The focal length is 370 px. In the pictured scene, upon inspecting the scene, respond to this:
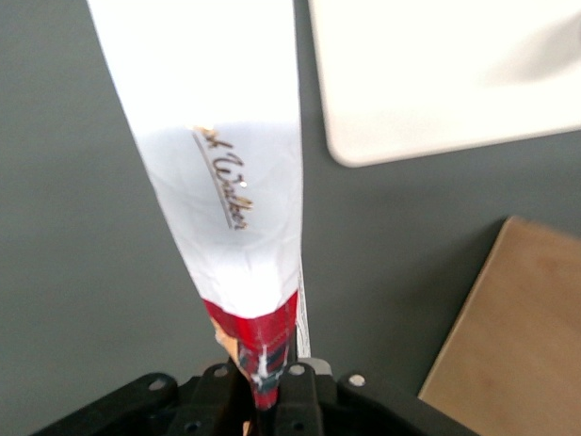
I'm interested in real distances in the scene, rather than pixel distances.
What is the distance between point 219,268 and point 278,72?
5.2 centimetres

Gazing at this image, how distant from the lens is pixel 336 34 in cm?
41.4

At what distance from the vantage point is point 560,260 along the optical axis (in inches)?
15.58

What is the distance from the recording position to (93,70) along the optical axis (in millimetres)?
414

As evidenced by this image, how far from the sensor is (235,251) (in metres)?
0.097

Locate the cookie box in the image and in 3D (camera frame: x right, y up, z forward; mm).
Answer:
(223, 160), at (-16, 14, 90)

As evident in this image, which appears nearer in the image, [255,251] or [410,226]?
[255,251]

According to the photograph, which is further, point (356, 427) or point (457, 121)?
point (457, 121)

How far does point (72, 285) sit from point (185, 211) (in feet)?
1.606

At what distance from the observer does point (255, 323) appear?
10.5 cm

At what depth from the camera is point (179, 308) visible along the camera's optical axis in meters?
0.510

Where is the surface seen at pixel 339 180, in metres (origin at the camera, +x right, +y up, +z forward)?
(0.062, 0.048, 0.467)

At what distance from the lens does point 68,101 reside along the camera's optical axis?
0.422 metres

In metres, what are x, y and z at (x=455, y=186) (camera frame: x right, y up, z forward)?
(0.217, 0.041, 0.478)

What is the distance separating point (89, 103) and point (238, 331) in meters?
0.420

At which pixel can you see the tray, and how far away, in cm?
(431, 83), 43.5 cm

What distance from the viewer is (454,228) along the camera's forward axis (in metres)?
0.495

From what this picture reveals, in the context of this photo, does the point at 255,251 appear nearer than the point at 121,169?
Yes
